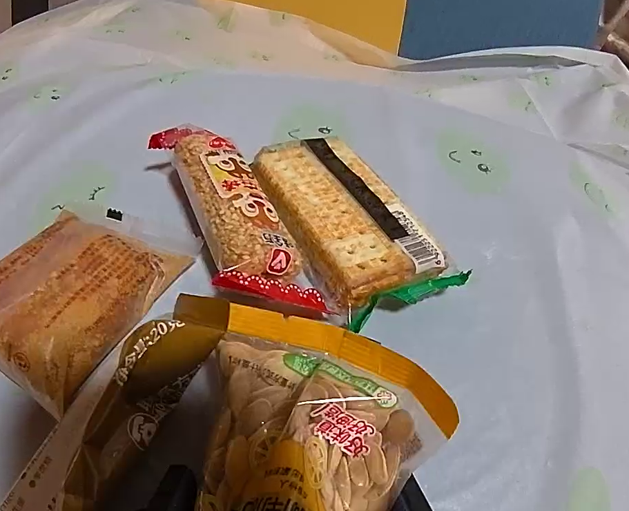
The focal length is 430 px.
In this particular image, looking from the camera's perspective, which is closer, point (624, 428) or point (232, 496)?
point (232, 496)

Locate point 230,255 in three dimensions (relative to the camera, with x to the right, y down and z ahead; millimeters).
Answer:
(-29, 0, 145)

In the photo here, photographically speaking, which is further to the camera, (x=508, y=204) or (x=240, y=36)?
(x=240, y=36)

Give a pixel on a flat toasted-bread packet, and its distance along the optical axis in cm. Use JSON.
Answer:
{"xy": [56, 298], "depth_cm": 12.5}

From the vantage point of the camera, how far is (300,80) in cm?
30.3

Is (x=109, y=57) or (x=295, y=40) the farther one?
(x=295, y=40)

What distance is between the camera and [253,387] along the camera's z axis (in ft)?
0.330

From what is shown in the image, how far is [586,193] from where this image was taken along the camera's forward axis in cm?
25.1

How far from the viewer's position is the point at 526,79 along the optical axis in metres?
0.610

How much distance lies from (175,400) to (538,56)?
0.822m

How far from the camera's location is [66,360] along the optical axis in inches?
4.31

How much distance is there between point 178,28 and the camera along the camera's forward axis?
2.080 ft

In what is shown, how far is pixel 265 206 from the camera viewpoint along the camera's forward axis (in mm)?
161

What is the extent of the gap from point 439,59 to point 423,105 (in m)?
0.506

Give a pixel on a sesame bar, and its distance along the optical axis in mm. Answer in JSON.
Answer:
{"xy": [238, 215], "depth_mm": 154}

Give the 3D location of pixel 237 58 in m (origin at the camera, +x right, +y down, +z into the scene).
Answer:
(-0.112, -0.320, 0.619)

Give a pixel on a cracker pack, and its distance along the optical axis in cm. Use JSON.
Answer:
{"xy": [348, 222], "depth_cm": 17.0}

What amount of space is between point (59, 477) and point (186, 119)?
0.718 feet

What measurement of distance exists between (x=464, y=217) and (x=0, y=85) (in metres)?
0.472

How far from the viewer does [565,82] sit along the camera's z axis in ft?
1.994
